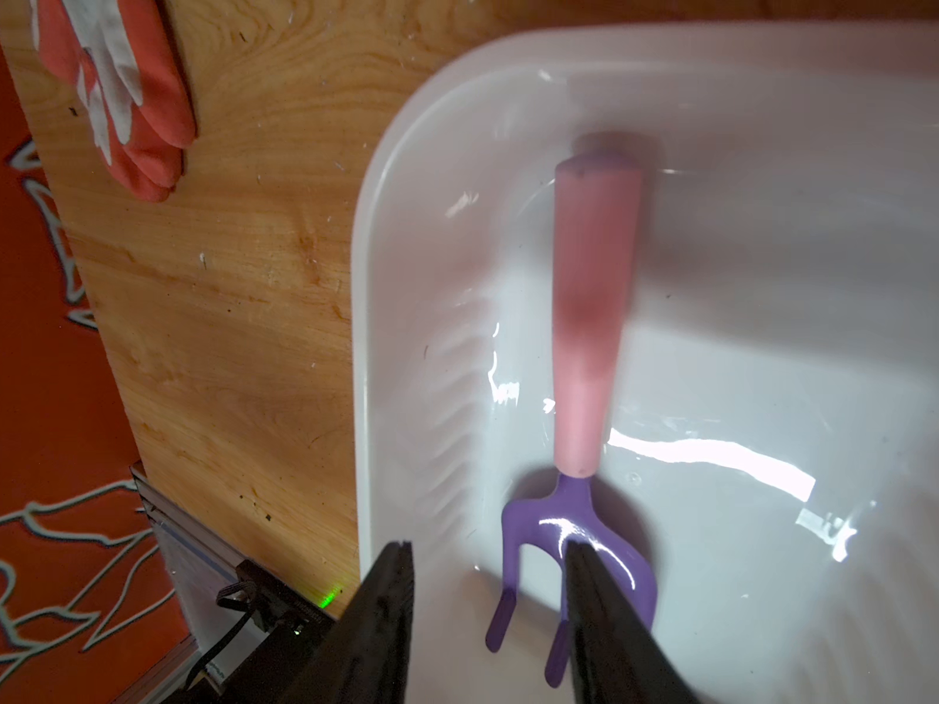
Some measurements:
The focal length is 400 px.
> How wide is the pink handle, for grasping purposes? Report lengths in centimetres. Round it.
2 cm
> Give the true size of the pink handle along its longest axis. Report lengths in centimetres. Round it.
11 cm
